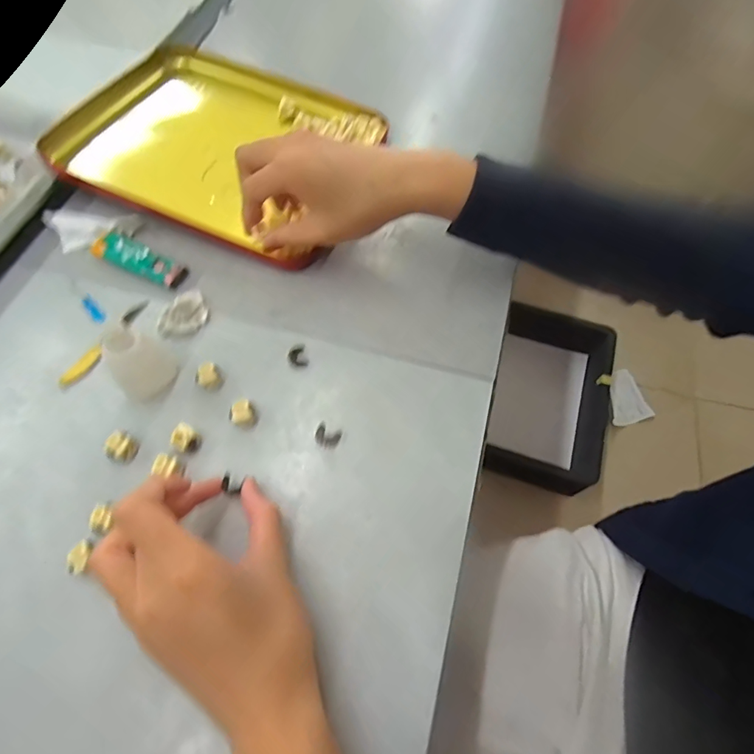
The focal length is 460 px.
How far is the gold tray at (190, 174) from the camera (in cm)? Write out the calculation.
Edges: (37, 143), (315, 254)
Real size ≈ 27.2 cm
Apparent size = √((315 − 37)² + (254 − 143)²) = 299 px
Depth = focal length × real size / apparent size = 460 × 27.2 / 299 = 41.8 cm
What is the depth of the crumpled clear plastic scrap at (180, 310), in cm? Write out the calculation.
Edges: (157, 319), (209, 319)
Real size ≈ 3.8 cm
Apparent size = 209 − 157 = 52 px
Depth = focal length × real size / apparent size = 460 × 3.8 / 52 = 33.6 cm
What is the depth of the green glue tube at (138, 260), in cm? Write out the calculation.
Edges: (97, 240), (183, 281)
Real size ≈ 7.5 cm
Apparent size = √((183 − 97)² + (281 − 240)²) = 95 px
Depth = focal length × real size / apparent size = 460 × 7.5 / 95 = 36.3 cm
